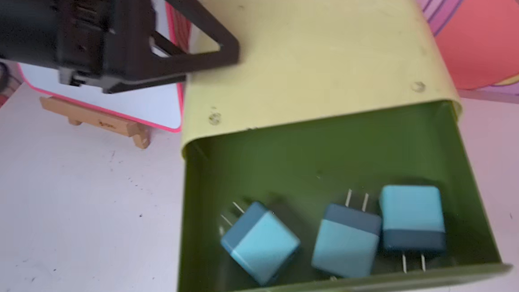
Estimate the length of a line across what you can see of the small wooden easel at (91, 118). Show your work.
Real span ≈ 19.8 cm
Edge pixels: (39, 100), (150, 139)
Span in the image = √((150 - 39)² + (139 - 100)²) = 118 px
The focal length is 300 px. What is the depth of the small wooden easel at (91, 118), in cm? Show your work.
Distance = focal length × real span / span in the image = 300 × 19.8 / 118 = 50.3 cm
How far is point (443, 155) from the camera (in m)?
0.231
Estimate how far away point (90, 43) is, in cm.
16.6
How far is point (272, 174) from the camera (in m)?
0.251
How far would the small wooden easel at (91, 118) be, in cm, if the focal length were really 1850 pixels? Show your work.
Distance = focal length × real span / span in the image = 1850 × 19.8 / 118 = 310.4 cm
